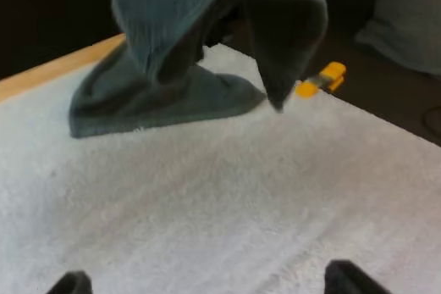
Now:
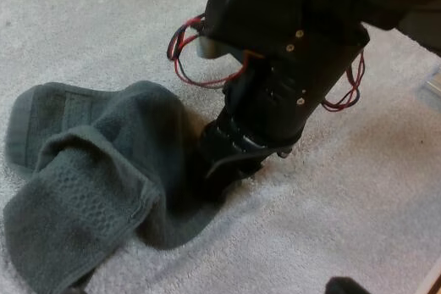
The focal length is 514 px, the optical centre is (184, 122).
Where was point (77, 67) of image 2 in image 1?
[118, 208]
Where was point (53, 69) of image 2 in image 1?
[96, 213]
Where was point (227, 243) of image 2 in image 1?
out of view
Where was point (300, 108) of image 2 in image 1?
moved
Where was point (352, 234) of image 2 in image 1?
out of view
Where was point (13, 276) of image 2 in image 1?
out of view
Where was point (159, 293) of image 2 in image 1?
out of view
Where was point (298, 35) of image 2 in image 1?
moved
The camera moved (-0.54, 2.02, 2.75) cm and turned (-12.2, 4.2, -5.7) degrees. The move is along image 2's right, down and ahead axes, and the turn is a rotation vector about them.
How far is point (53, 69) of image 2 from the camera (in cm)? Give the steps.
In image 1: (96, 213)
Lens distortion: small
Corrected for the turn = (96, 213) rotated by (12.2, -4.2, 5.7) degrees = (55, 92)
Parallax in y = 92 - 69 = 23 px
Pixels from centre = 92 - 122 = -30 px
Depth = (focal length * move down - pixels from centre * move ahead) / parallax = (514 * 2.02 - (-30) * 2.75) / 23 = (1038.28 - (-82.5)) / 23 = 1120.78 / 23 = 48.7 cm
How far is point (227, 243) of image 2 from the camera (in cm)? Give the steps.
In image 1: out of view, so can't triangulate
Depth: about 40.9 cm
